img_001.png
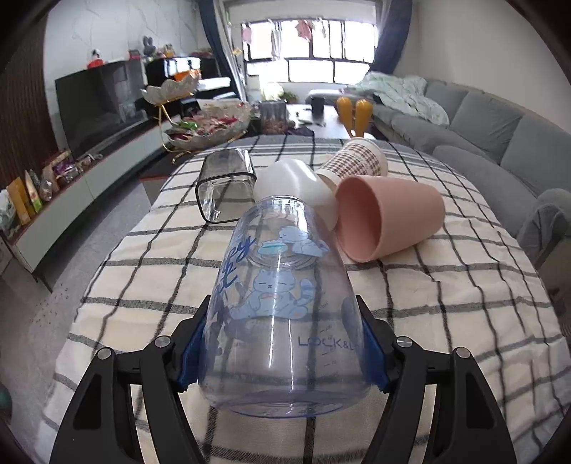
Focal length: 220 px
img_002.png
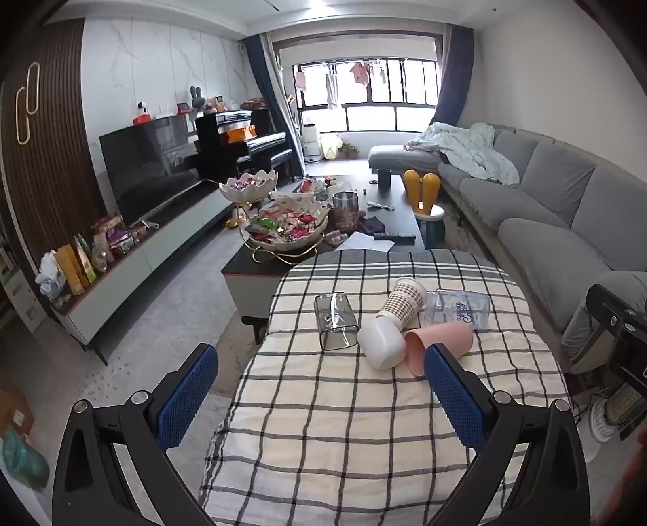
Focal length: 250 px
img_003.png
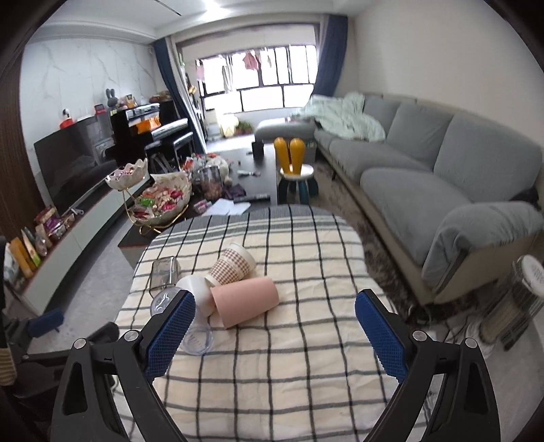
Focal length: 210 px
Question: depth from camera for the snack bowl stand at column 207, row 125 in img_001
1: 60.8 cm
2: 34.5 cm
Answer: 1

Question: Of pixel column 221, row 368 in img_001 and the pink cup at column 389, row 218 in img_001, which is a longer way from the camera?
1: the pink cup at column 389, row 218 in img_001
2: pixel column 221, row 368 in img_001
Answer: 1

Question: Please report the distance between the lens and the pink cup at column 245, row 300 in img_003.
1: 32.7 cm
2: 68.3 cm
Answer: 1

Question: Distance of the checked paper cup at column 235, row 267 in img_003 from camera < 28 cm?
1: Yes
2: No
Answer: 2

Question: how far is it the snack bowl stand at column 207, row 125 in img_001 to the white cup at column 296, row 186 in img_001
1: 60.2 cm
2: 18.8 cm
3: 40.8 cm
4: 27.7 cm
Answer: 1

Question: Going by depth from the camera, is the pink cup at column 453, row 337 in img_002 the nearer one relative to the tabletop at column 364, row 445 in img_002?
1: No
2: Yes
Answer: 1

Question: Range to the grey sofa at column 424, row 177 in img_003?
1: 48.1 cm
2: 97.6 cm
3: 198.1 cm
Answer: 2

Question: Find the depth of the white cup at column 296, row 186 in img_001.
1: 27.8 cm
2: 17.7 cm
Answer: 2

